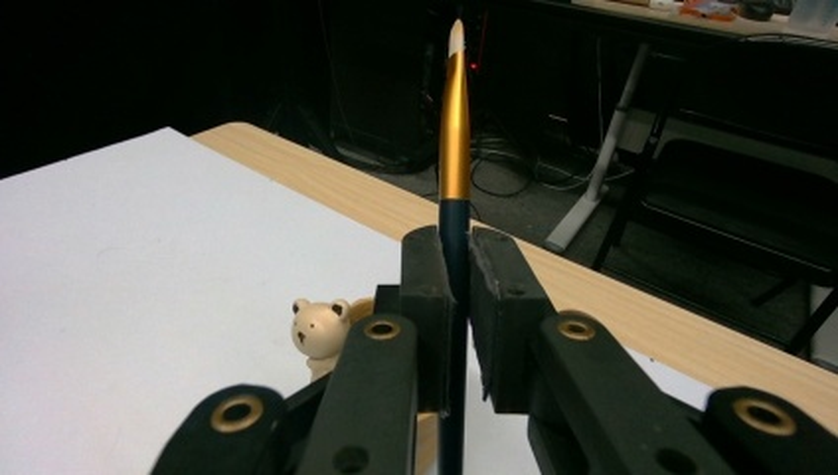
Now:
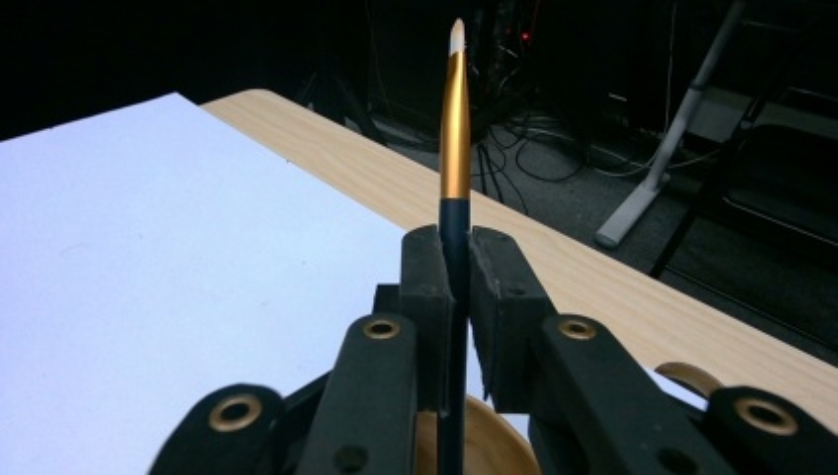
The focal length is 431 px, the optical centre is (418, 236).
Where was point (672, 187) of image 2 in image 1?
[610, 196]
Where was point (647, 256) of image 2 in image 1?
[590, 259]
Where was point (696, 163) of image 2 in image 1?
[629, 174]
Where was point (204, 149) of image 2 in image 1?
[200, 172]
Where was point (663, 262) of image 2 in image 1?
[599, 262]
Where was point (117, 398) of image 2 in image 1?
[162, 349]
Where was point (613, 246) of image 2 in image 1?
[561, 251]
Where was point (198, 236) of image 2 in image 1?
[205, 238]
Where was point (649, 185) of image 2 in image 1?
[590, 195]
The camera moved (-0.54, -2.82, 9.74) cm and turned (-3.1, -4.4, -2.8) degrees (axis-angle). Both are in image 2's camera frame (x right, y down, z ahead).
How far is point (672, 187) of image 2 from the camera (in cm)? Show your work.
Match in image 1: (610, 196)
Lens distortion: small
Without the rotation = (610, 196) rotated by (3.1, 4.4, 2.8) degrees = (655, 181)
Shift in x = 655 - 672 = -17 px
Pixels from centre = 655 - 418 = 237 px
Depth = (focal length × move right - pixels from centre × move ahead) / shift = (431 × (-0.54) - 237 × 9.74) / (-17) = (-232.74 - 2308.38) / (-17) = -2541.12 / (-17) = 149.5 cm
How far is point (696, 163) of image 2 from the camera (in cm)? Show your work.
Match in image 1: (629, 174)
Lens distortion: small
Without the rotation = (629, 174) rotated by (3.1, 4.4, 2.8) degrees = (677, 159)
Shift in x = 677 - 696 = -19 px
Pixels from centre = 677 - 418 = 259 px
Depth = (focal length × move right - pixels from centre × move ahead) / shift = (431 × (-0.54) - 259 × 9.74) / (-19) = (-232.74 - 2522.66) / (-19) = -2755.4 / (-19) = 145.0 cm
